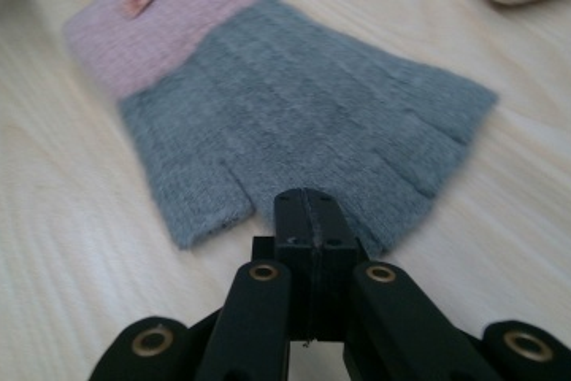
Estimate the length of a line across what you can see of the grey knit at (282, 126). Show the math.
Real span ≈ 13.7 cm
Edges: (122, 120), (475, 134)
Span in pixels = √((475 − 122)² + (134 − 120)²) = 353 px
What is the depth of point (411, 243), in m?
0.109
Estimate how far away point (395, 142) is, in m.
0.108
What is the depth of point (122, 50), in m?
0.158
